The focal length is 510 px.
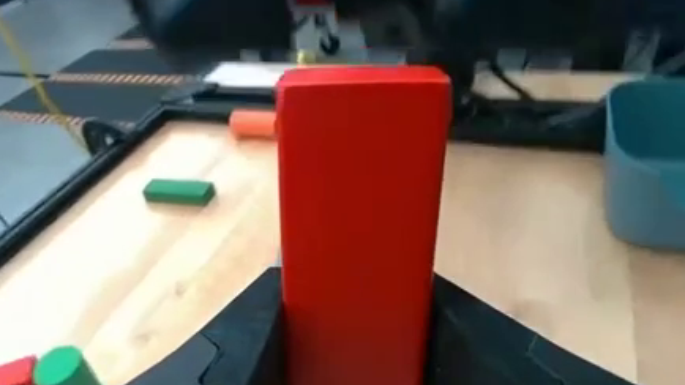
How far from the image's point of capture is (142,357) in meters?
0.37

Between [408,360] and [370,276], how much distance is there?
0.69 inches

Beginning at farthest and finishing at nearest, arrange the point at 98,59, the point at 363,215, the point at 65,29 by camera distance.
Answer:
the point at 65,29, the point at 98,59, the point at 363,215

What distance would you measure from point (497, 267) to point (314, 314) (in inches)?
13.64

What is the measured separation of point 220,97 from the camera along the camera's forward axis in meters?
0.69

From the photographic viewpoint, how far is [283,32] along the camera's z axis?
0.487 ft

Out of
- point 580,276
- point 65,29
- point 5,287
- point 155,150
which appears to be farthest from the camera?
point 65,29

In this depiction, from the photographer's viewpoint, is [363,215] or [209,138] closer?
[363,215]

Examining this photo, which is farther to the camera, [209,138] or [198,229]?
[209,138]

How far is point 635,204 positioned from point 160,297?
377 millimetres

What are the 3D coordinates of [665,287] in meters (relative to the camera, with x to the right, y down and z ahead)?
(0.228, 0.068, 0.377)

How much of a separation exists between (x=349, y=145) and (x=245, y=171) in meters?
0.50

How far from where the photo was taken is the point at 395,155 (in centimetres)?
7.8

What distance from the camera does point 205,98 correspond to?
0.69 m

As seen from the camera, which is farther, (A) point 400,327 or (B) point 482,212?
(B) point 482,212

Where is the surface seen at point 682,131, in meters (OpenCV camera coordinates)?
(0.293, -0.052, 0.466)

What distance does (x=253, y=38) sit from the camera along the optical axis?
0.13 meters

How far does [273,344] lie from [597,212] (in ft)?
1.41

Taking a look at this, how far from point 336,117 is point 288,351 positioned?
1.65 inches

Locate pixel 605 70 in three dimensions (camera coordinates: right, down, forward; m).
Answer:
(0.318, -0.148, 0.652)

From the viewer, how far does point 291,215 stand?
82 mm

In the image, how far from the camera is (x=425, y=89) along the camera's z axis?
75 mm

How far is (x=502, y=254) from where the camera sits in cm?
41.8
